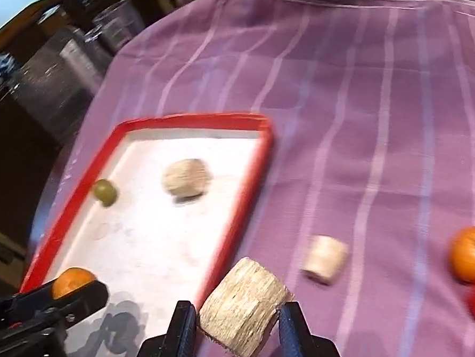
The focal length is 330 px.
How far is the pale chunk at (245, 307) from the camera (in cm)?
12.8
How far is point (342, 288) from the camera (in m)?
0.206
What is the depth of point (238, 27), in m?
0.415
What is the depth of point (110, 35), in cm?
51.8
